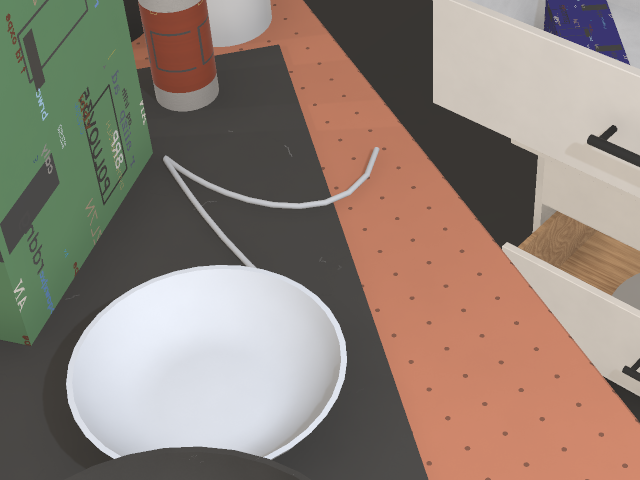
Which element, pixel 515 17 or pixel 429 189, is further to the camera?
pixel 515 17

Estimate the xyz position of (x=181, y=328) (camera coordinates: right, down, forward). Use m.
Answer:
(-0.075, 0.048, 0.681)

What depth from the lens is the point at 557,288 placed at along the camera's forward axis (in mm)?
1766

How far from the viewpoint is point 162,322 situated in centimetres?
68.0

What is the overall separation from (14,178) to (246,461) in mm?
196

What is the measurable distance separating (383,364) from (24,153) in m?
0.216

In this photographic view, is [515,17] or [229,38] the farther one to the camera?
[515,17]

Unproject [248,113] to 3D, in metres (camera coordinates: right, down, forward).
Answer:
(-0.047, -0.083, 0.832)

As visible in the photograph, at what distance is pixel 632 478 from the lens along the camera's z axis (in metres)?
0.604

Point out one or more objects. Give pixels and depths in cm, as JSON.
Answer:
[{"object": "bowl", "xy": [207, 364], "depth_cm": 66.6}]

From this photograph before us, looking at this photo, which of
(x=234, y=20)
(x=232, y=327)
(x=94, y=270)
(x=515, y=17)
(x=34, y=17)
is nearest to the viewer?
(x=34, y=17)

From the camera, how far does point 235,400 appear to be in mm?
647

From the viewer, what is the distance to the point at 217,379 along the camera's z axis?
658 millimetres

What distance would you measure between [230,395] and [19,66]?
197mm

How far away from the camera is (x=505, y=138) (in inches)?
88.02

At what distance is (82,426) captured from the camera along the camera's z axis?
2.000 feet

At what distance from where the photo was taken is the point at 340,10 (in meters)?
2.572

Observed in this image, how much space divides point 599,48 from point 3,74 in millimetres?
943
